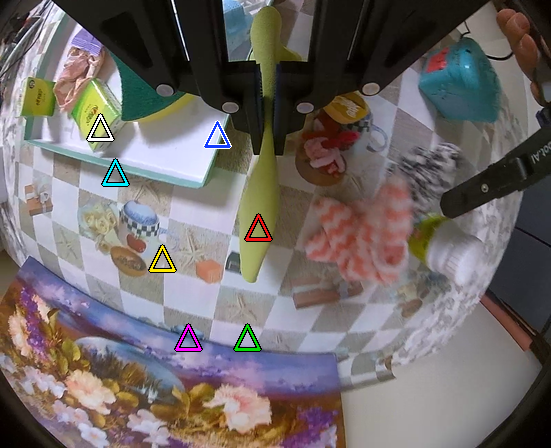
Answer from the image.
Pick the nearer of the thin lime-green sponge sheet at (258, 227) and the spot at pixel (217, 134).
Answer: The nearer to the camera, of the thin lime-green sponge sheet at (258, 227) and the spot at pixel (217, 134), is the thin lime-green sponge sheet at (258, 227).
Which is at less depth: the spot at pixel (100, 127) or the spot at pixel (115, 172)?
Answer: Between the spot at pixel (100, 127) and the spot at pixel (115, 172), the lens is nearest to the spot at pixel (100, 127).
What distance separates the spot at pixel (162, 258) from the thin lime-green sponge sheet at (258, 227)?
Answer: The thin lime-green sponge sheet at (258, 227) lies at a distance from the spot at pixel (162, 258) of about 14.8 centimeters.
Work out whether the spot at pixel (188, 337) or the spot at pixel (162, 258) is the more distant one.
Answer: Between the spot at pixel (188, 337) and the spot at pixel (162, 258), the one lying at greater depth is the spot at pixel (188, 337).
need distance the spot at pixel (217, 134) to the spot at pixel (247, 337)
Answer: The real-world distance between the spot at pixel (217, 134) and the spot at pixel (247, 337) is approximately 25.9 centimeters.
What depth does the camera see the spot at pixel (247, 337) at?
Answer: In camera coordinates, the spot at pixel (247, 337) has a depth of 25.2 centimeters.
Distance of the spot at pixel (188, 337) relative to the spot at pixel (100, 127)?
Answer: The distance of the spot at pixel (100, 127) from the spot at pixel (188, 337) is about 28.4 centimeters.
